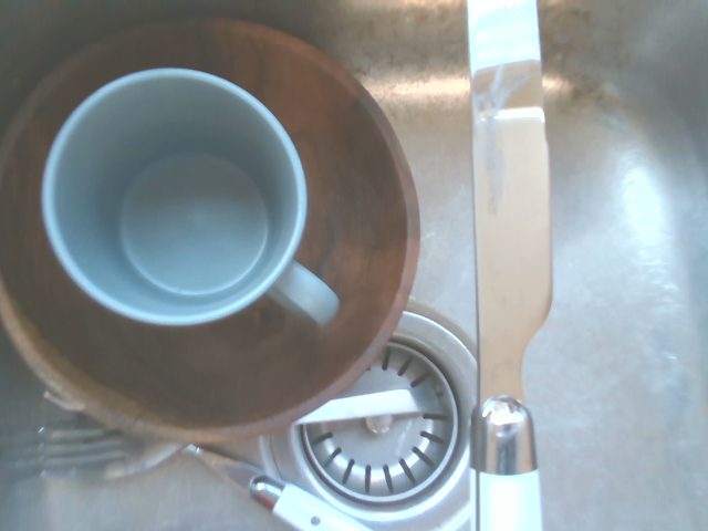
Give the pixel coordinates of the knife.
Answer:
[509, 276]

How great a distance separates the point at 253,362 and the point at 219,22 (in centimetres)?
15.0

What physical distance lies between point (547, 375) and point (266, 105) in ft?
0.633

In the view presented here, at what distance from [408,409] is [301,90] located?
167mm

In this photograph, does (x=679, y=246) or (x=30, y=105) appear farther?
(x=679, y=246)

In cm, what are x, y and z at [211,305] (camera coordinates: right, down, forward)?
(-5.3, 1.7, 24.8)

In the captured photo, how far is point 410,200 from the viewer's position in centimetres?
28.8

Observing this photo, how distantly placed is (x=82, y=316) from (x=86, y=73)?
0.102m

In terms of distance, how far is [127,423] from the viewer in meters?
0.263

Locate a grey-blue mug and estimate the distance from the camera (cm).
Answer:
(178,199), 29.4 cm

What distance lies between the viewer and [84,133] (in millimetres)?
241

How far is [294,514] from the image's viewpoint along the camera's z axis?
313 millimetres

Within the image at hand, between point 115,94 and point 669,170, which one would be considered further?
point 669,170

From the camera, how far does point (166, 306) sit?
255mm

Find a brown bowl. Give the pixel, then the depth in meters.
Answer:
[355, 299], 0.312 meters

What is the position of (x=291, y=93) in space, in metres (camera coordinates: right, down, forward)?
(-0.029, -0.077, 0.309)

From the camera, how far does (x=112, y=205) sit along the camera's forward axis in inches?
10.93

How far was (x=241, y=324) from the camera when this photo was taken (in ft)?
1.041

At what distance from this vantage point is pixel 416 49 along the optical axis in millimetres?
329
